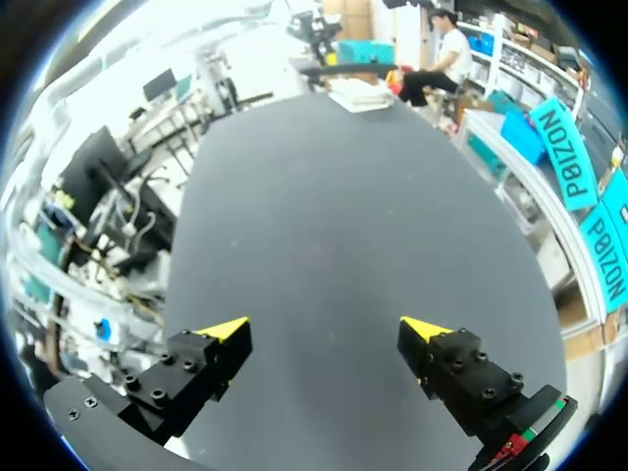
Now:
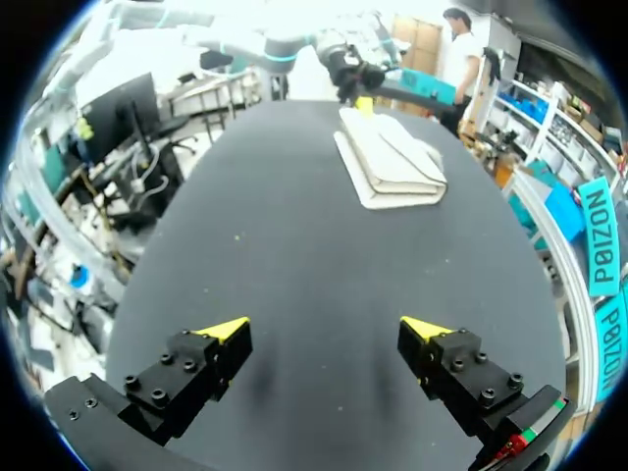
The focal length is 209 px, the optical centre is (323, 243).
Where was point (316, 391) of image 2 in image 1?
[312, 325]
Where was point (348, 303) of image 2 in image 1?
[319, 261]
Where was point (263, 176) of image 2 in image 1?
[238, 190]
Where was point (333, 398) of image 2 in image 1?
[325, 328]
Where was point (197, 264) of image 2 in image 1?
[212, 269]
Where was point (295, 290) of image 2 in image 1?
[282, 263]
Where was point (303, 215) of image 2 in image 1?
[275, 210]
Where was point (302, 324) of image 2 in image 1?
[292, 283]
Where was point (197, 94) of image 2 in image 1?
[154, 127]
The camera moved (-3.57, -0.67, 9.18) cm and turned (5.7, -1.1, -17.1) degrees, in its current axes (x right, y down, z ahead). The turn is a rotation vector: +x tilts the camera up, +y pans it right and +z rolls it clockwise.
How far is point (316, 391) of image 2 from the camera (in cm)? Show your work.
Same point in image 1: (312, 325)
Lens distortion: too large to triangulate
Estimated depth ~ 14.5 cm
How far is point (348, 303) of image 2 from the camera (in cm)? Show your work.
Same point in image 1: (319, 261)
Lens distortion: small
With the camera's turn undone = (319, 261) rotated by (-5.7, 1.1, 17.1) degrees = (315, 280)
Shift in x = 315 - 348 = -33 px
Pixels from centre = 315 - 323 = -8 px
Depth = (focal length * move right - pixels from centre * move ahead) / shift = (209 * (-3.57) - (-8) * 9.18) / (-33) = (-746.13 - (-73.44)) / (-33) = -672.69 / (-33) = 20.4 cm
